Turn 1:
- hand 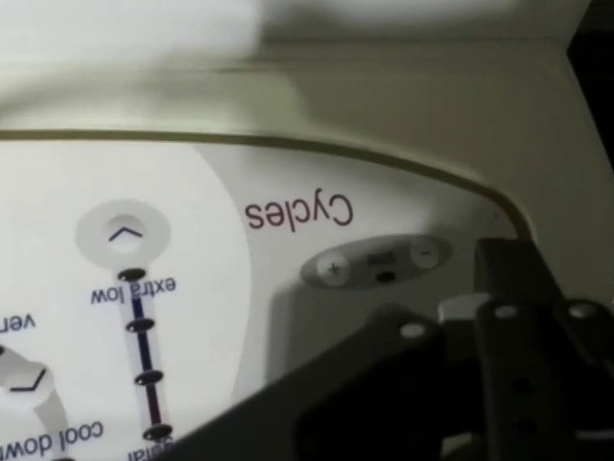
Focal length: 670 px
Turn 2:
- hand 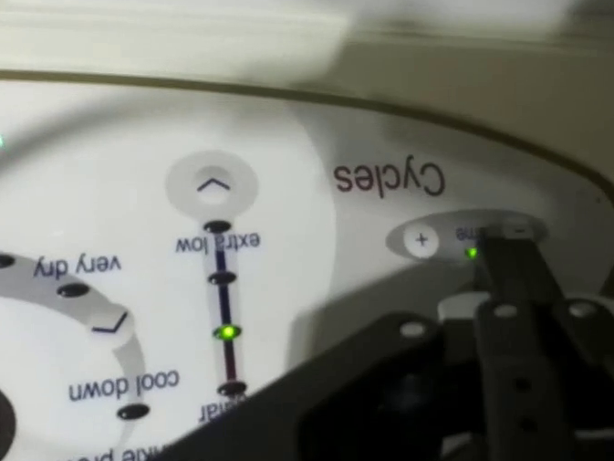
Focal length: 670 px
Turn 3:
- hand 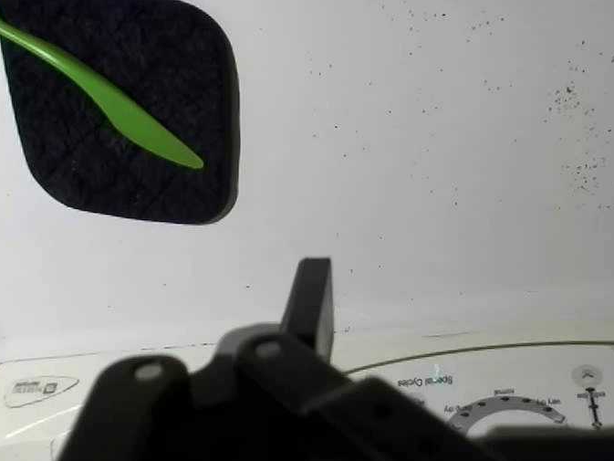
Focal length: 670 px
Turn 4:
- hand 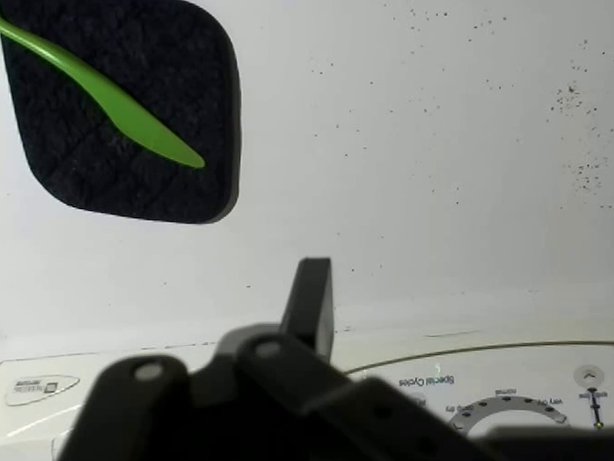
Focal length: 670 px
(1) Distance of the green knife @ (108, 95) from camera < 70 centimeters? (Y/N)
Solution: Y
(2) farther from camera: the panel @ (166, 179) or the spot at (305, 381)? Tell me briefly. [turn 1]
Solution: I'd go with the panel @ (166, 179).
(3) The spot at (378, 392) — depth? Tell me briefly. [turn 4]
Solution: 9.6 centimeters, roughly.
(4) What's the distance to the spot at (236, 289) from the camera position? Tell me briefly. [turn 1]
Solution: Roughly 17.5 centimeters.
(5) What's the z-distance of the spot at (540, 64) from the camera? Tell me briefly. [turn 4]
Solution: Estimated at 43.2 centimeters.
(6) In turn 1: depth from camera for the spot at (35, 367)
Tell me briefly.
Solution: Approximately 15.6 centimeters.
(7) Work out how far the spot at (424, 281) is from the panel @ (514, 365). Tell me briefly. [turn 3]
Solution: 9.3 centimeters or so.
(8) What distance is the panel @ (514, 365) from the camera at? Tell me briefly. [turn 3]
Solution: It's 48.4 centimeters away.
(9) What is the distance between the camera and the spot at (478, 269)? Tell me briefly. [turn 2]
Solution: About 16.2 centimeters.
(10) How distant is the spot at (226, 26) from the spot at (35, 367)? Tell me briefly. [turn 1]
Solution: That's roughly 10.5 centimeters.
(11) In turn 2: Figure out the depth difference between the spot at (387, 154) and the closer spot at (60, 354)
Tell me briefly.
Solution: By about 3.0 centimeters.
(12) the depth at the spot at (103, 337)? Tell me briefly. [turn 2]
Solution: It's roughly 15.0 centimeters from the lens.
